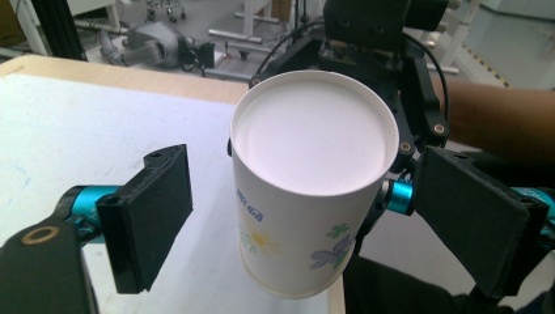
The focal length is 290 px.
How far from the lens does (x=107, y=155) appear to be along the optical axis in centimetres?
32.9

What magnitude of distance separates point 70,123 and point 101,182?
0.433 feet

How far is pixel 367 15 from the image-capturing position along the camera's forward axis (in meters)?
0.141

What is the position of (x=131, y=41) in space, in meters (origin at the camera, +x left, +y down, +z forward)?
(0.939, -0.743, 1.813)

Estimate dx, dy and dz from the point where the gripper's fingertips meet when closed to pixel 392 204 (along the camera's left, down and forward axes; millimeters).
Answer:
(-45, 16, 22)

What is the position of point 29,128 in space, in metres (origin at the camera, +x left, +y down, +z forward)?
(0.309, -0.035, 0.350)

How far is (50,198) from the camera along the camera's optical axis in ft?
0.898

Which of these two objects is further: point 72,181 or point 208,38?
point 208,38

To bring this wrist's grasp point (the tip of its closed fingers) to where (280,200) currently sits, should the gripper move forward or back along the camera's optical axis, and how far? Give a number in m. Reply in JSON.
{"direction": "back", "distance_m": 0.028}

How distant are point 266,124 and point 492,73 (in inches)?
133.37

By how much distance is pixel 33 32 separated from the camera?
5.605 feet

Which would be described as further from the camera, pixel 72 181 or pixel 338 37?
pixel 72 181

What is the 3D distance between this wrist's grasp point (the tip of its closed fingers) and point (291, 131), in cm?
2.4

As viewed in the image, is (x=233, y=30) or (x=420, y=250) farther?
(x=233, y=30)

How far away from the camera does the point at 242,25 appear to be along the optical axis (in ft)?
9.634

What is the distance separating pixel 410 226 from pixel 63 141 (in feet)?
3.732

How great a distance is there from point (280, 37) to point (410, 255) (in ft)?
7.563

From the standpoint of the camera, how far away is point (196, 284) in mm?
226

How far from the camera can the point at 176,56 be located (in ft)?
5.925

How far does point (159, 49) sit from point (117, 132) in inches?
63.29

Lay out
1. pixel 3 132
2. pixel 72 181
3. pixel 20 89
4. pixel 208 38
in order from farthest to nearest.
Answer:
pixel 208 38 > pixel 20 89 > pixel 3 132 > pixel 72 181

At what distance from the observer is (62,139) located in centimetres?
34.2

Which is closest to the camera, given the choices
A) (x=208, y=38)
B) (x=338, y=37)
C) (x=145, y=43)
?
(x=338, y=37)

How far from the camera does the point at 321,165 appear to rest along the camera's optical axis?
0.088 m

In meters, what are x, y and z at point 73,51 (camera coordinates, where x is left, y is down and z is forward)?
(0.828, -0.427, 1.144)

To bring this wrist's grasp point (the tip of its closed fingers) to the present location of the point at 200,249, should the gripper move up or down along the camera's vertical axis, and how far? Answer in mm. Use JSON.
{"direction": "down", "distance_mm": 74}

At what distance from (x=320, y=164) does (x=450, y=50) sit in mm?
2852
